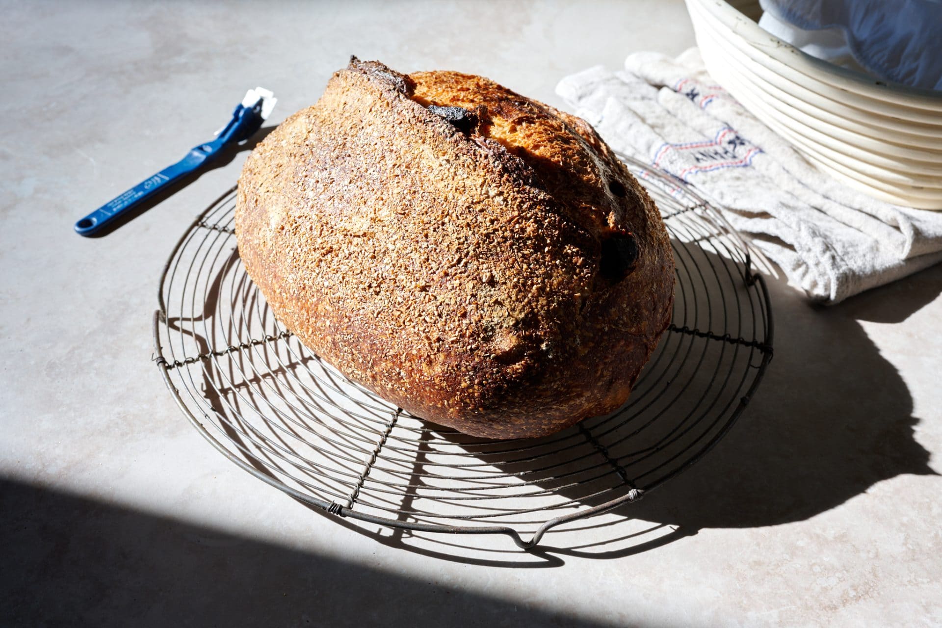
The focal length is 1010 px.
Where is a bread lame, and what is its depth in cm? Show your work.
Pixel: (187, 165)
Opposite edges: (79, 234), (277, 99)
Span in the image = √((277 - 79)² + (234 - 99)²) = 240 px
Physical span ≈ 12.7 cm
Distance = focal length × physical span / span in the image = 1010 × 12.7 / 240 = 53.4 cm
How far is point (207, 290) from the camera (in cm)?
47.3
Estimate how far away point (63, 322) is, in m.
0.458
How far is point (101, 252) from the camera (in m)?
0.490
